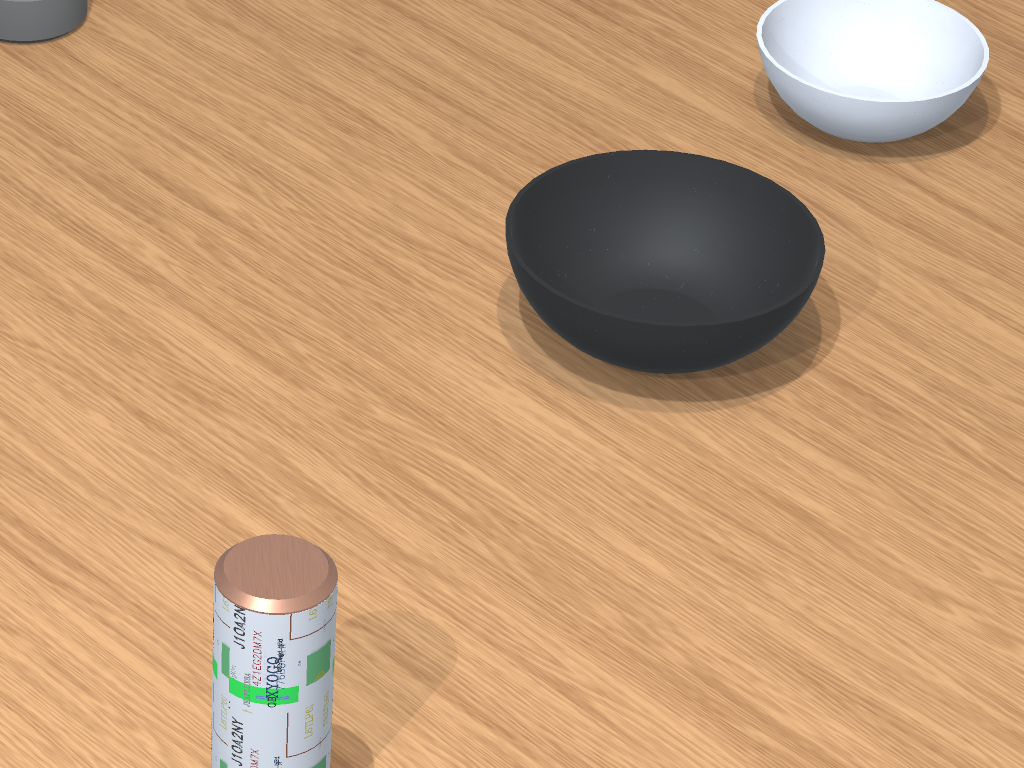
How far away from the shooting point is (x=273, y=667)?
4.868 feet

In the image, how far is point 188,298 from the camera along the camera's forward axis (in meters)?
1.883

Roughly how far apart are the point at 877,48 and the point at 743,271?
0.269 meters

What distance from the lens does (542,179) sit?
1.889m

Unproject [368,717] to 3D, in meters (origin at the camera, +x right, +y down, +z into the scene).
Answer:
(-0.067, 0.155, 1.613)

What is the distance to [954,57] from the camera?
2.088 m

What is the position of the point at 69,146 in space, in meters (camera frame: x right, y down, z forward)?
(-0.255, -0.137, 2.001)

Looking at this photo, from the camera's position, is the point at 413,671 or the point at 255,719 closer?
the point at 255,719

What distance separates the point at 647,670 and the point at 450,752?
11.3 cm

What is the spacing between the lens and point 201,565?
1697 mm

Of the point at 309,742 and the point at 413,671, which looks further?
the point at 413,671

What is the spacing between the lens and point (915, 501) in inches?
69.86

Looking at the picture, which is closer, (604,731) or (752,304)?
(604,731)

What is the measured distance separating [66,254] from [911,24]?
0.547m

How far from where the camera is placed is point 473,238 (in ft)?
6.394

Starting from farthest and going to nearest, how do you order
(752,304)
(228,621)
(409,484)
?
(752,304) → (409,484) → (228,621)

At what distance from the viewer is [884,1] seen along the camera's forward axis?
2.111 meters

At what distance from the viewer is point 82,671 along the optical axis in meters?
1.627

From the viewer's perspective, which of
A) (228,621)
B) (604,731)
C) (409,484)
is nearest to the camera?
(228,621)

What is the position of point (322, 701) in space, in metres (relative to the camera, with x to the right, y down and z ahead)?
(-0.082, 0.138, 1.511)

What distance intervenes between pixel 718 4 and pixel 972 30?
18.4 centimetres

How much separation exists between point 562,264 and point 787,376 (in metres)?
0.141

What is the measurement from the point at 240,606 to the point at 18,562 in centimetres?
25.4
